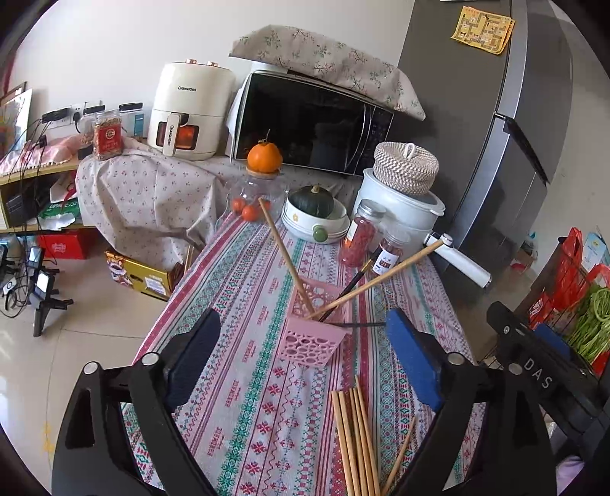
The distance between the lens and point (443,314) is 46.7cm.
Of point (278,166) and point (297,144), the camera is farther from point (297,144).
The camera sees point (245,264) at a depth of 45.3cm.
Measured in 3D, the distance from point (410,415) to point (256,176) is 56.6cm.
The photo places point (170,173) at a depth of 55.2cm.
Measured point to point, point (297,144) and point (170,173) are 36.6cm apart.
